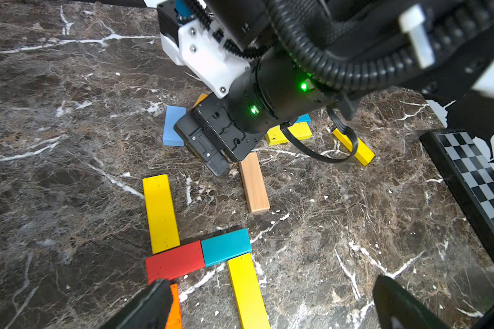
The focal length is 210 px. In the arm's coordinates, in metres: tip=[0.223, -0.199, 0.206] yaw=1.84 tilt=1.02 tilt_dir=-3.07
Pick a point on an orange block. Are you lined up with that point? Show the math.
Orange block: at (173, 326)
Going straight down, the gripper lands at: (220, 292)
Error right in the picture ≈ -0.046 m
Error up in the picture ≈ -0.029 m
Picture right, in the arm's axes = (cos(yaw), sin(yaw)) = (cos(1.84), sin(1.84)) = (-0.266, 0.964)
Picture up, in the arm's axes = (-sin(yaw), cos(yaw)) = (-0.964, -0.266)
Move = error right * picture right + error up * picture up = -0.046 * (-0.266, 0.964) + (-0.029) * (-0.964, -0.266) = (0.040, -0.037) m
Goal = tip + move = (0.223, -0.199) + (0.040, -0.037) = (0.263, -0.236) m
Length of the move = sqrt(0.040^2 + (-0.037)^2) = 0.054 m
Lined up (within 0.02 m)? 0.054 >= 0.02, so no
